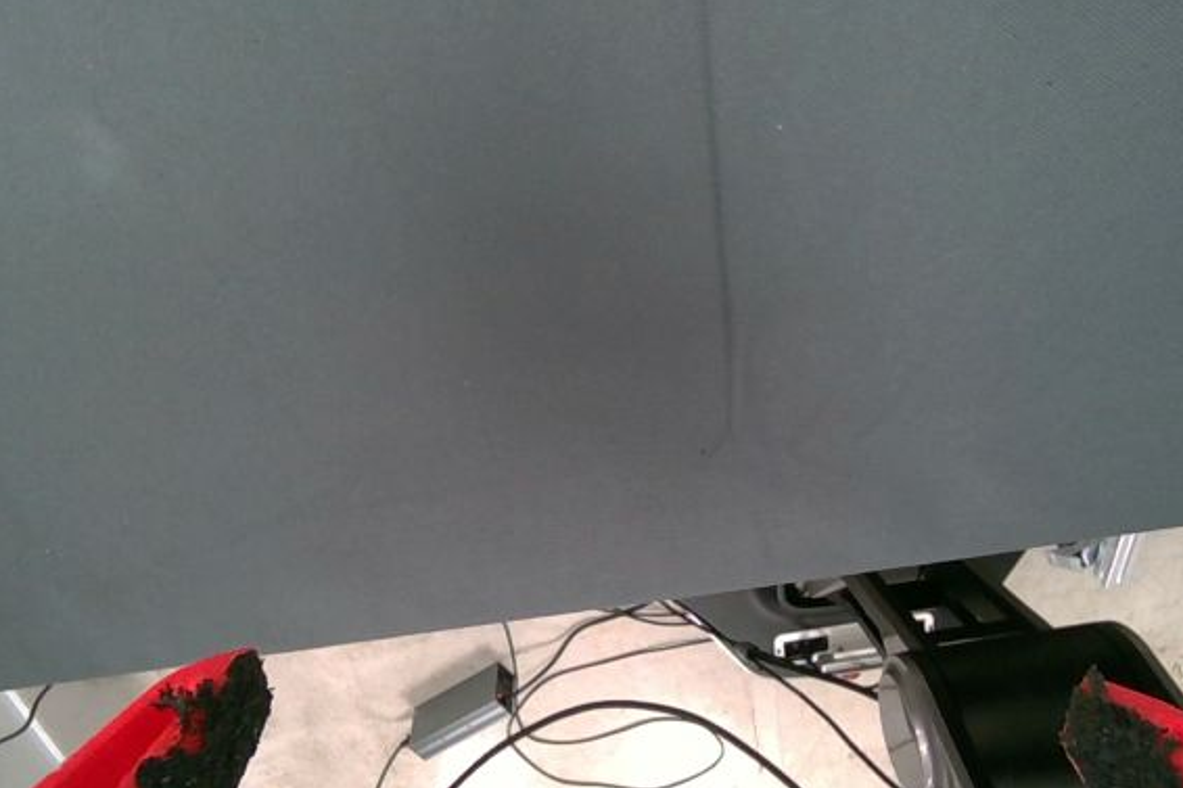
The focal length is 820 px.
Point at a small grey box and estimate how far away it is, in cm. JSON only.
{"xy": [481, 699], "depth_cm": 151.2}
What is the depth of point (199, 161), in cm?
23.0
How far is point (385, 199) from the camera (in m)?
0.238
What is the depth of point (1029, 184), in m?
0.245
